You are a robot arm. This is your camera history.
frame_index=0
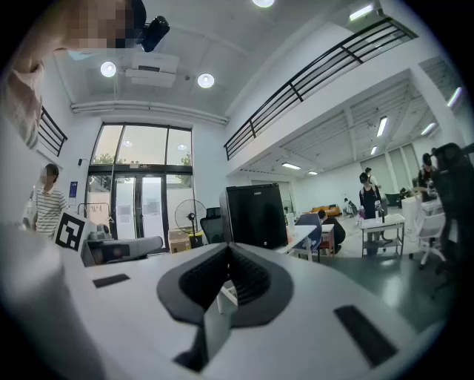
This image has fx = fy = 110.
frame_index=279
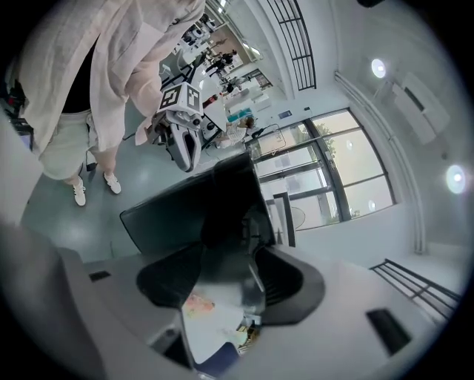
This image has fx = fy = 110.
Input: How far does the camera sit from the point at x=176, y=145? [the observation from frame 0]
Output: The point at x=176, y=145 is at a depth of 3.74 m.
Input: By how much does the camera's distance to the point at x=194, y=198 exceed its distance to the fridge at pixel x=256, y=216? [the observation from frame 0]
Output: Behind the fridge at pixel x=256, y=216, at a greater camera distance, sits the point at x=194, y=198, by 2.95 m.
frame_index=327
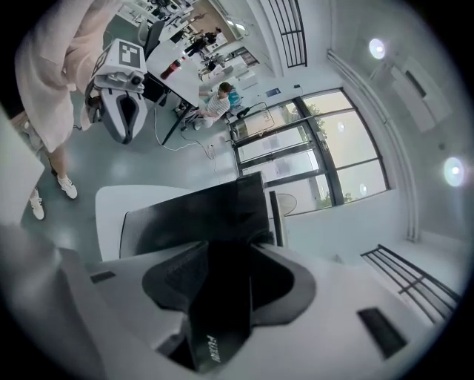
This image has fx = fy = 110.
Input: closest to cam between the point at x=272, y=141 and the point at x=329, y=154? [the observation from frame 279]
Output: Of the point at x=272, y=141 and the point at x=329, y=154, the lower depth value goes to the point at x=329, y=154.
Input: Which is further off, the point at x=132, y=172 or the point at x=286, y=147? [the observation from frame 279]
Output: Of the point at x=132, y=172 and the point at x=286, y=147, the camera is farther from the point at x=286, y=147.
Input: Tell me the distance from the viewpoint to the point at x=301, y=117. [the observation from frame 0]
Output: In camera coordinates, the point at x=301, y=117 has a depth of 1.85 m.
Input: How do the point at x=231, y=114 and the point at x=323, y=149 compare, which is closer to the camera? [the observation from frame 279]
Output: For the point at x=231, y=114 versus the point at x=323, y=149, closer to the camera is the point at x=323, y=149.
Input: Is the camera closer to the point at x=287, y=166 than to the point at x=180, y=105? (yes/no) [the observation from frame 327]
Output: No.
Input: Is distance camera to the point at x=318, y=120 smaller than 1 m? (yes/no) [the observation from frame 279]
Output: No.
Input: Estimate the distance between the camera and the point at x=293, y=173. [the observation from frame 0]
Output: From where the picture was taken, the point at x=293, y=173 is about 5.43 m away.
